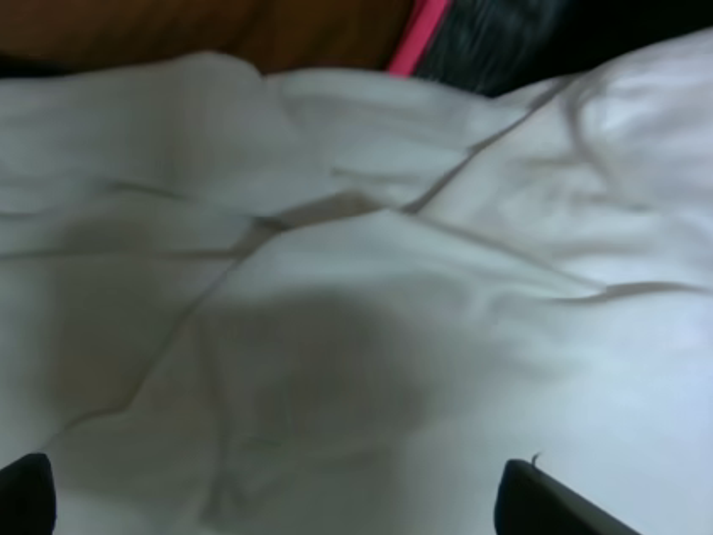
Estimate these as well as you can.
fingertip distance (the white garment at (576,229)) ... 4 in
